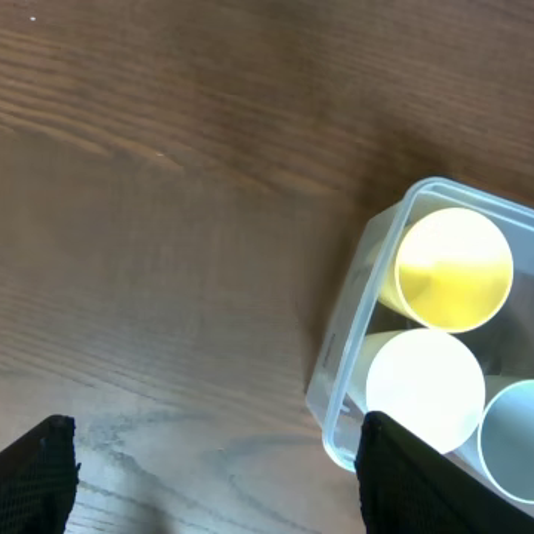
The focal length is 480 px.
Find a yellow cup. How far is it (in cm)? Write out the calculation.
Position in the image: (448, 282)
Endpoints: (429, 325), (477, 214)
Span in the image = sqrt((477 - 429)^2 + (325 - 214)^2) = 121 px
Physical span ≈ 7.6 cm
Distance from the camera = focal length * physical span / span in the image = 480 * 7.6 / 121 = 30.1 cm
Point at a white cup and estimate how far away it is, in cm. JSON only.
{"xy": [527, 445], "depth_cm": 32.6}
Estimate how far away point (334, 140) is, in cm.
39.1
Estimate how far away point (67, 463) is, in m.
0.09
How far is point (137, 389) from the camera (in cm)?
37.7
